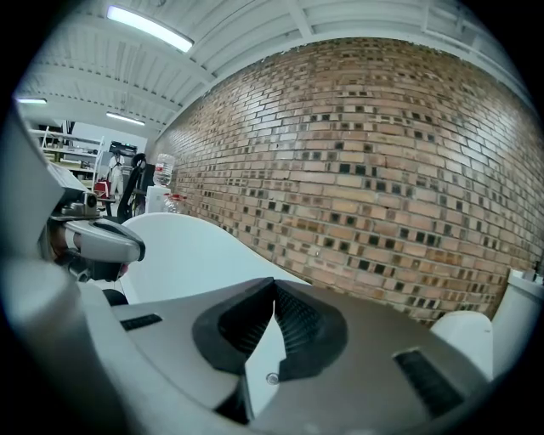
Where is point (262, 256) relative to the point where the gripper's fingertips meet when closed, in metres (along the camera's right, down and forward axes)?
(-0.058, 0.209, 0.655)

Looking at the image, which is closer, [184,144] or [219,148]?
[219,148]

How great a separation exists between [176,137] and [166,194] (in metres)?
1.663

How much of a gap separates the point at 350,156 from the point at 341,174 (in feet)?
0.330

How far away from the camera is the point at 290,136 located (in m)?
0.689

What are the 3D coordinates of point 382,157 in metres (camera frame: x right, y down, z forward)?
(0.497, -0.254, 0.451)

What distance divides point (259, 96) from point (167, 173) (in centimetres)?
150.9

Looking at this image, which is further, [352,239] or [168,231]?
[168,231]

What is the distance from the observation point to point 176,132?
1914 millimetres

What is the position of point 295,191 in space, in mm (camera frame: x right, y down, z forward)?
(120, -116, 667)

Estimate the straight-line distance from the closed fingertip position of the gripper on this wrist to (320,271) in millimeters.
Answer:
584

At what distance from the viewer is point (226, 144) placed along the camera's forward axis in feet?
3.261

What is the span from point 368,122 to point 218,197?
1108 millimetres

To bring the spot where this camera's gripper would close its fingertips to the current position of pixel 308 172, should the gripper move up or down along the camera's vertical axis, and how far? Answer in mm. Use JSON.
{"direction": "up", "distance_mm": 263}

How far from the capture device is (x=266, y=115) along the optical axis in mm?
786

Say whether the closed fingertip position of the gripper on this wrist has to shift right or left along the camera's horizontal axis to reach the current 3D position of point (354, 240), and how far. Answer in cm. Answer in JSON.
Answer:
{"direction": "right", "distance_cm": 37.5}

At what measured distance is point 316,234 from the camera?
603 mm

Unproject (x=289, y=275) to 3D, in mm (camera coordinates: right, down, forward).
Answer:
(86, 323, 624)

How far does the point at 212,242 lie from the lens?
0.857 m

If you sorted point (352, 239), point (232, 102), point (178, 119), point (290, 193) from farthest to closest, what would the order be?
1. point (178, 119)
2. point (232, 102)
3. point (290, 193)
4. point (352, 239)

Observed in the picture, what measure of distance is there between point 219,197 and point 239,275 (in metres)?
0.617

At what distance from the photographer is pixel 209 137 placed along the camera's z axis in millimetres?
1163

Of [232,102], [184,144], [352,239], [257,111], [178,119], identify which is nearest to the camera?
[352,239]

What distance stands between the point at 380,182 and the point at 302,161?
1.297ft

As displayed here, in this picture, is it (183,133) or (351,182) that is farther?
(183,133)

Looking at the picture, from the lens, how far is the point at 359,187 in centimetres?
50.7

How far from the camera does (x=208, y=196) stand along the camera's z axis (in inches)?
42.62
